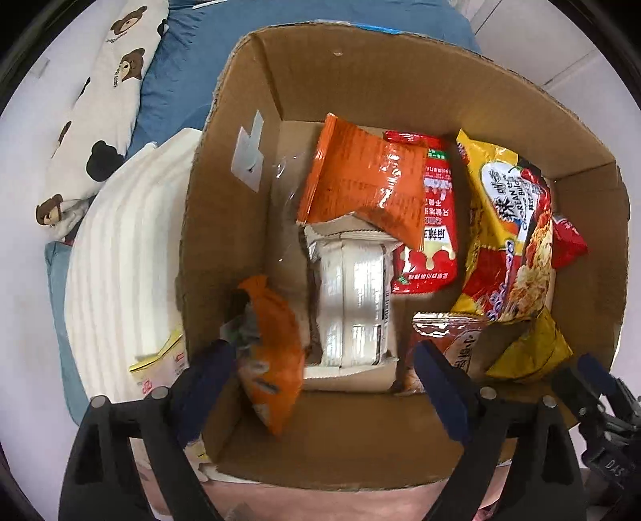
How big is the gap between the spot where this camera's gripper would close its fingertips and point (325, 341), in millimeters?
36

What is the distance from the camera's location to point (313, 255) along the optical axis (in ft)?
0.551

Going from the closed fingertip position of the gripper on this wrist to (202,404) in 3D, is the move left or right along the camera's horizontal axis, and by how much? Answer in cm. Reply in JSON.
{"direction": "left", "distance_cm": 4.5}

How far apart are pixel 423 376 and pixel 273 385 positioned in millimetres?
92

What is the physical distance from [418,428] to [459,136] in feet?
0.756

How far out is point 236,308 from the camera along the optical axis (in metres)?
0.144

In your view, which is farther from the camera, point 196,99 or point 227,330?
point 196,99

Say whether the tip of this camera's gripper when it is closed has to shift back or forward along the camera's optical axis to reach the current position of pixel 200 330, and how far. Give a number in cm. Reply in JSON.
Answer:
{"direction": "back", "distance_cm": 2.7}

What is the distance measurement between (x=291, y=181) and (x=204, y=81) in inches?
26.71

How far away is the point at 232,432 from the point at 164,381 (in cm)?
7.3

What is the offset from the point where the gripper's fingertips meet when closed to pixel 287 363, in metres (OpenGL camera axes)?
(-0.022, -0.021, -0.013)

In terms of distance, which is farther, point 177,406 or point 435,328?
point 435,328

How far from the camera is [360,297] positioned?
162 millimetres

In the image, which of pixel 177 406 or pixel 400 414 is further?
pixel 400 414

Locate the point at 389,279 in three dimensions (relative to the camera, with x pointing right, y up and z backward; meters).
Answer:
(0.047, -0.005, -0.173)

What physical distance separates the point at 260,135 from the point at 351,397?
0.216 m

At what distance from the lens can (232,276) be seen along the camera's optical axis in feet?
0.451

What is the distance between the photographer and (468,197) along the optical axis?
0.173 m

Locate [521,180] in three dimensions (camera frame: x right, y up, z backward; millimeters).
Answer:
(174, 81, -152)

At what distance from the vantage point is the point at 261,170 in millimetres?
156

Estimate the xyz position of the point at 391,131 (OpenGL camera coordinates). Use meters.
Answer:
(0.057, 0.119, -0.176)

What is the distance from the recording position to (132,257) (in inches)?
7.03

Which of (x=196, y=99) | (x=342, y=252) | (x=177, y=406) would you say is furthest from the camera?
(x=196, y=99)

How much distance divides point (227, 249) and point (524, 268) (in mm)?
215

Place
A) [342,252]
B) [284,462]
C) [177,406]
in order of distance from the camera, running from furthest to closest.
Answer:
[342,252] > [284,462] > [177,406]

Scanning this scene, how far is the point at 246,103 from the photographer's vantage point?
113mm

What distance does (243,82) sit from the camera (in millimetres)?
100
